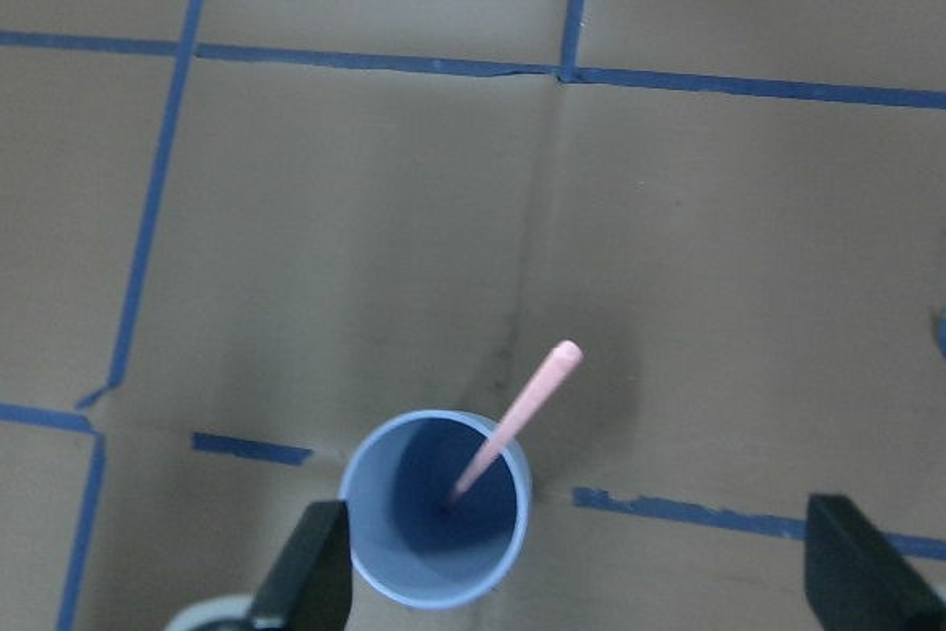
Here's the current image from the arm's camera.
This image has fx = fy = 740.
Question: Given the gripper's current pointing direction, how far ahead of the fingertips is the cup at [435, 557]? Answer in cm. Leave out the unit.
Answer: 18.5

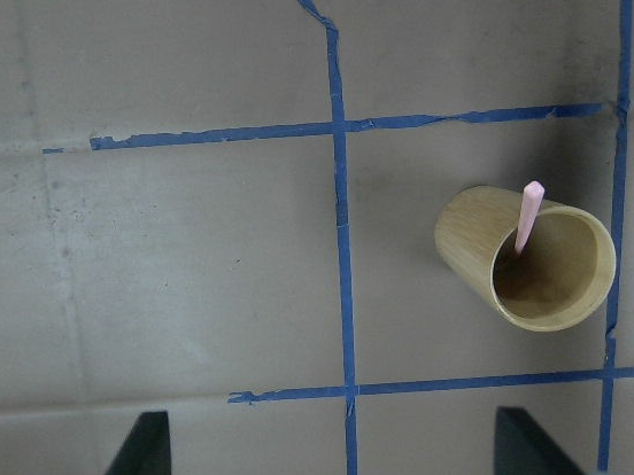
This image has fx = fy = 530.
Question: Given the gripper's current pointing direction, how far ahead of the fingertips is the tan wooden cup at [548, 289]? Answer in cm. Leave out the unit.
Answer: 22.7

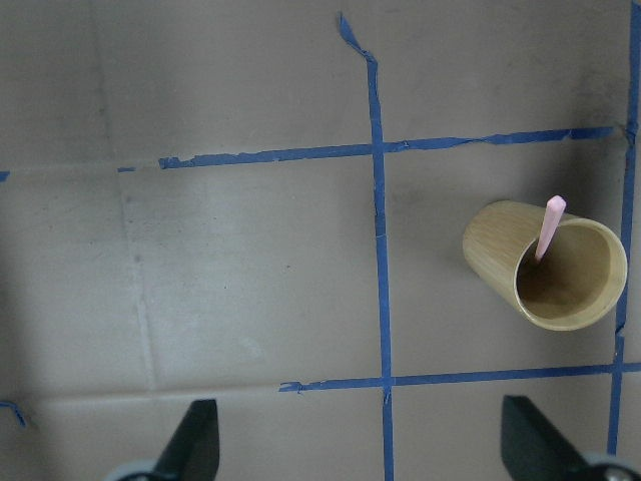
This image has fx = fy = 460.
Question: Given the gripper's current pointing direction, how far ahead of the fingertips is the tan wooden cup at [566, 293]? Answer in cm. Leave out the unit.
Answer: 21.7

